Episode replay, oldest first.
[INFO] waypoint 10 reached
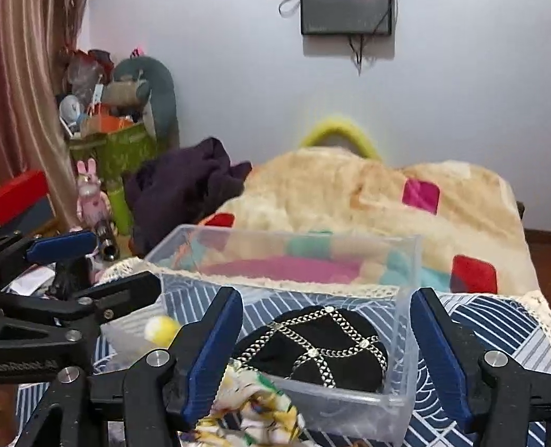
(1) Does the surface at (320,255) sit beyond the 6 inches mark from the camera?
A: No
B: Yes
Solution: B
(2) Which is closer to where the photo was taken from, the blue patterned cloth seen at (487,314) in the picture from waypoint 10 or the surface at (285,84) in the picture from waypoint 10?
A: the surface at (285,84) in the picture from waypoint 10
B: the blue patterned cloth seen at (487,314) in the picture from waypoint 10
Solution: B
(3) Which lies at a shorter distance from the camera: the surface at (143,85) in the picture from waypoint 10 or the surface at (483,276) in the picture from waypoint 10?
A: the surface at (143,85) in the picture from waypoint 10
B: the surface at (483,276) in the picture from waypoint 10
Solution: B
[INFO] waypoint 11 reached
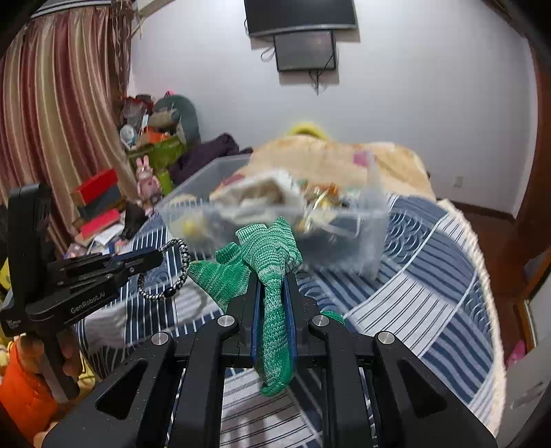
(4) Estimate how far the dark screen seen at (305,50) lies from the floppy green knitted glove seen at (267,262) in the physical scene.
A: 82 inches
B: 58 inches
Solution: B
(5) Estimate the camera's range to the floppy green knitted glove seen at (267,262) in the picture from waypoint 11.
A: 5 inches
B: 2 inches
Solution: A
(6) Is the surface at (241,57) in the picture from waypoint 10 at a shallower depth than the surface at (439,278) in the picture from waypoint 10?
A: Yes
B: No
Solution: B
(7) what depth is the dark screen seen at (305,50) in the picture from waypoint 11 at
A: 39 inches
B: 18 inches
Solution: A
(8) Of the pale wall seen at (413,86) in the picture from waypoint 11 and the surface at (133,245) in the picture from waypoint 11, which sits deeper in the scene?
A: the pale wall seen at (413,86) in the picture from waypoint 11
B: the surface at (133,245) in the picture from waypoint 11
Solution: A
